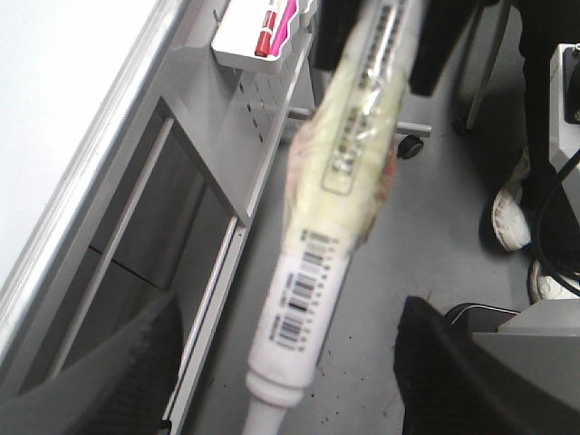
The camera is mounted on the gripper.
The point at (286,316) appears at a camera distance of 90 mm.
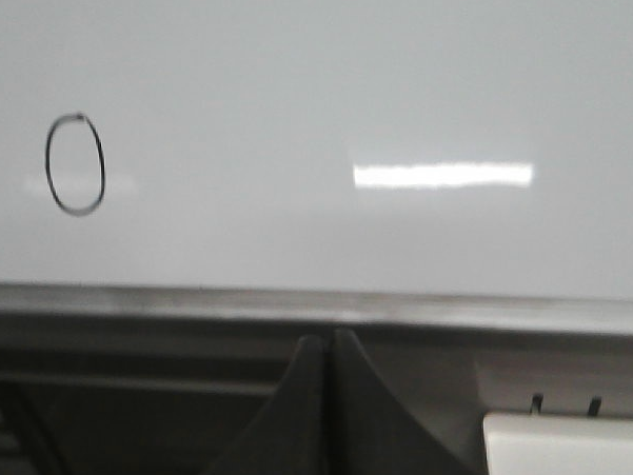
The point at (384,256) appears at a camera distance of 298 mm.
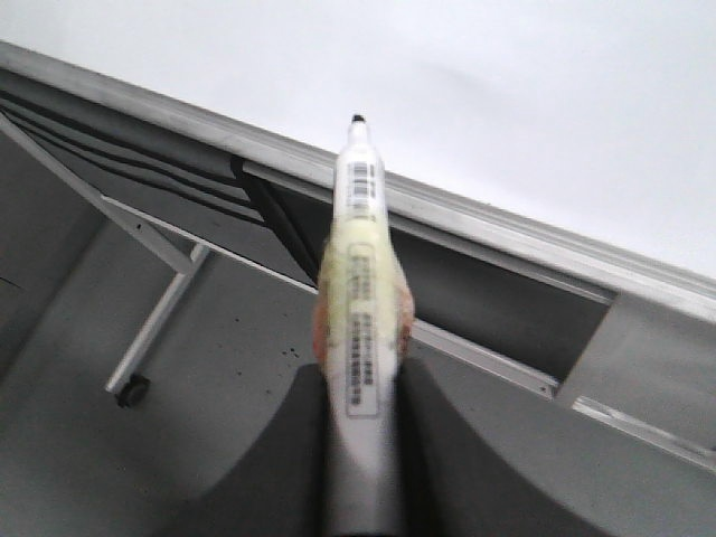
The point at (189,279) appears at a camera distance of 1197 mm.
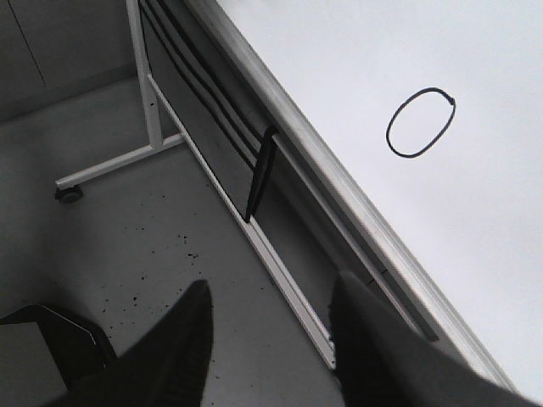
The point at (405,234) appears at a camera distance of 344 mm.
